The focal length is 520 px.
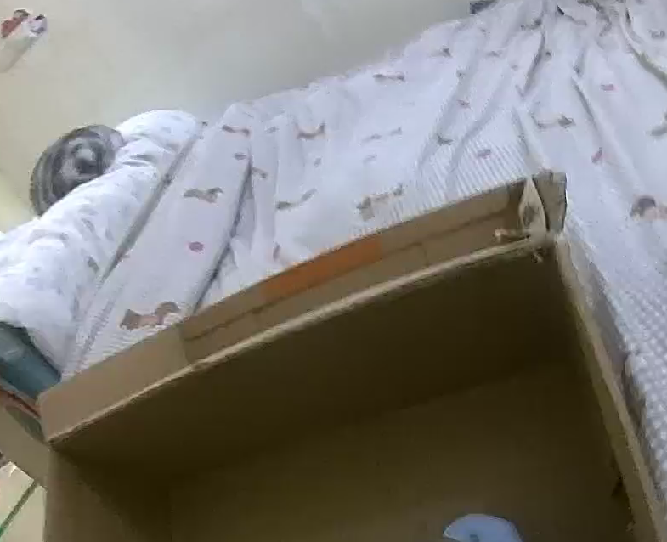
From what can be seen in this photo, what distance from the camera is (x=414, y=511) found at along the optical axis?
24.4 cm

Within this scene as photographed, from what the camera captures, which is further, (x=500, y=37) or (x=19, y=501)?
(x=19, y=501)

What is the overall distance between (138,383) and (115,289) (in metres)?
0.392

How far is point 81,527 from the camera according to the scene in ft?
0.814

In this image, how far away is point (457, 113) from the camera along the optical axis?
33.37 inches

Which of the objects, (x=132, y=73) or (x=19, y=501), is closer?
(x=132, y=73)

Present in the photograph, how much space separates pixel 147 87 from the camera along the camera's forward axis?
5.147ft

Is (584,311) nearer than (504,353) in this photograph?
Yes

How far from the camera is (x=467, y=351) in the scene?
0.236 meters

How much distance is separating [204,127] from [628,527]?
122.4 centimetres

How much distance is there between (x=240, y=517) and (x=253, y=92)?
1520 millimetres

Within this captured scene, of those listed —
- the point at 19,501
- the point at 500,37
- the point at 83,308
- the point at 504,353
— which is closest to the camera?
the point at 504,353

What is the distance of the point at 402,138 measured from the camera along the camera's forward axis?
0.806m

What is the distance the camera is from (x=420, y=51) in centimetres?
124.8

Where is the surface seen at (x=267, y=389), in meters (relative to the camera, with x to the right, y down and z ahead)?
(-0.032, 0.055, 0.244)

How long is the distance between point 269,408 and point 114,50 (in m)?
1.646

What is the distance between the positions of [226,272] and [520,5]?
112.8 centimetres

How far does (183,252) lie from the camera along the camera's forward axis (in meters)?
0.754

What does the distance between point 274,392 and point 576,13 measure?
1334mm

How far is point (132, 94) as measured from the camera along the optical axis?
1.573m

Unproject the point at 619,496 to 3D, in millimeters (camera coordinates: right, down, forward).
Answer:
(132, 99, 198)

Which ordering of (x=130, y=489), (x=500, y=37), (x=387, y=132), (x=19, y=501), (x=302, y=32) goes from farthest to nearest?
(x=19, y=501) → (x=302, y=32) → (x=500, y=37) → (x=387, y=132) → (x=130, y=489)

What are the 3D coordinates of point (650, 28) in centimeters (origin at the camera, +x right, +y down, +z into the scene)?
(57.4, -53.2, 82.4)
